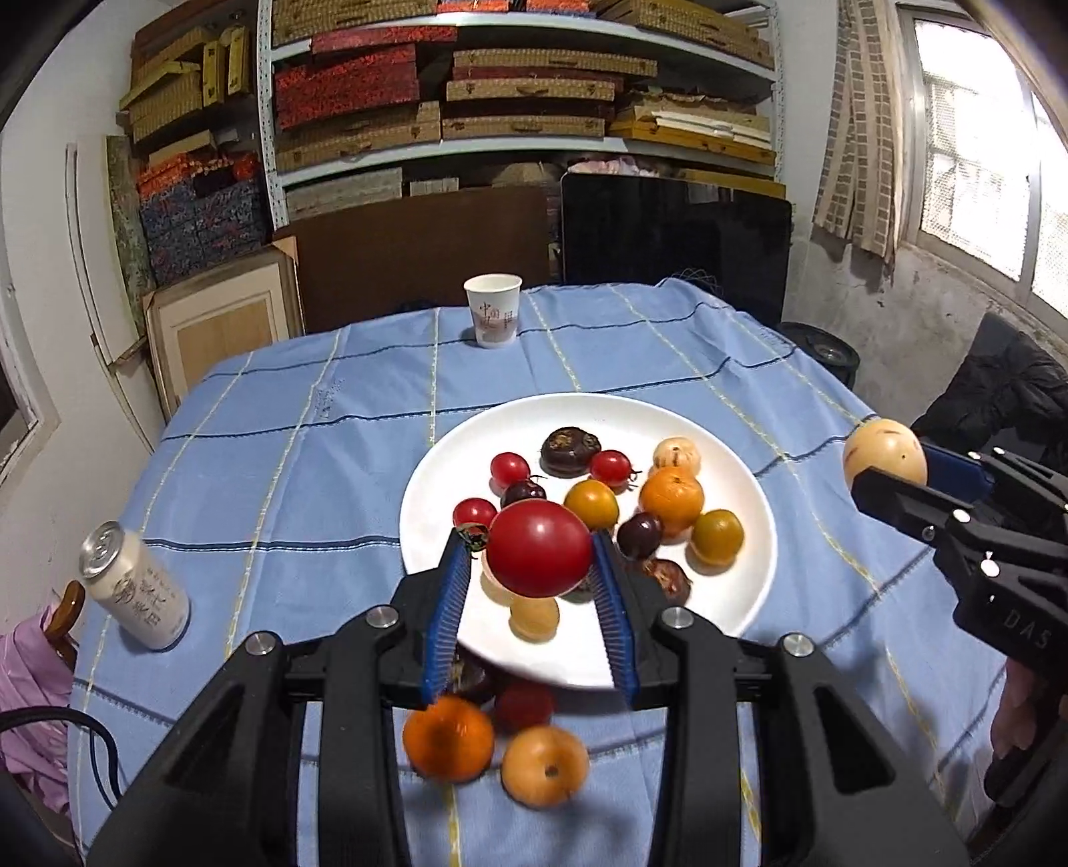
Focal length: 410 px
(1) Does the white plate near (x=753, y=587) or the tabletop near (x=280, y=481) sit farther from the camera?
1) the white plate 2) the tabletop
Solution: 2) the tabletop
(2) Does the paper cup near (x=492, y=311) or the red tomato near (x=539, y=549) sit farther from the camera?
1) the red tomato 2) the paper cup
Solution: 2) the paper cup
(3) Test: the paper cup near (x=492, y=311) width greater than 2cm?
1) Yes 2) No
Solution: 1) Yes
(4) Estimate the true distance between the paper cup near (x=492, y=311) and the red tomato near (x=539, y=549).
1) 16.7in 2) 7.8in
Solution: 1) 16.7in
